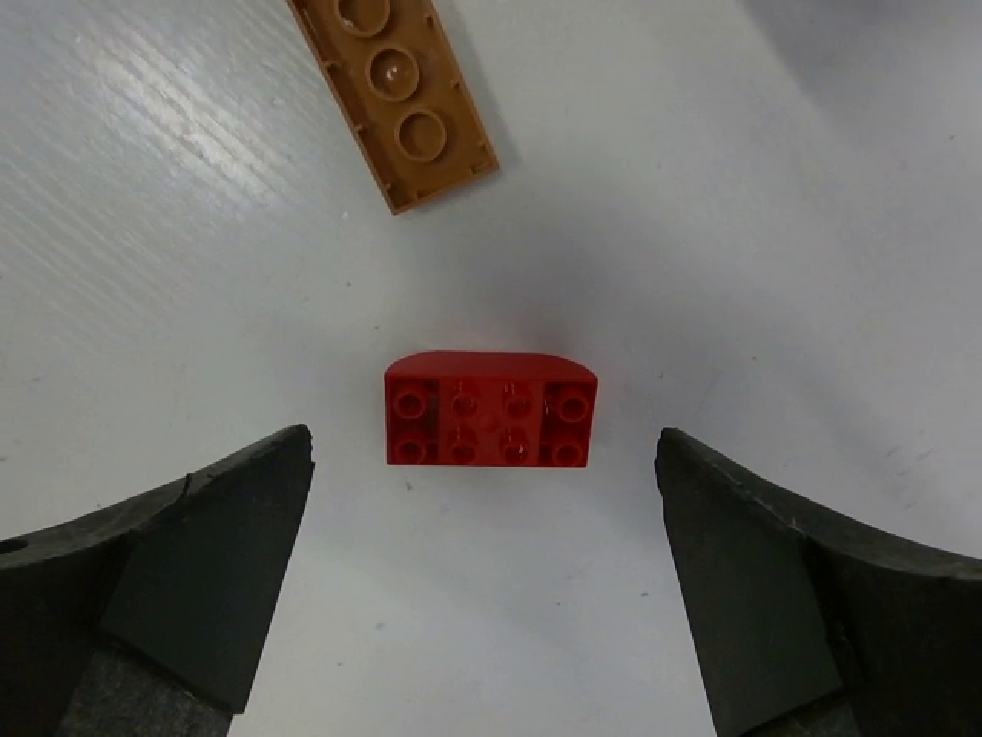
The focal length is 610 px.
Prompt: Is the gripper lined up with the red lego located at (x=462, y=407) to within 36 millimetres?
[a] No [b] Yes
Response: b

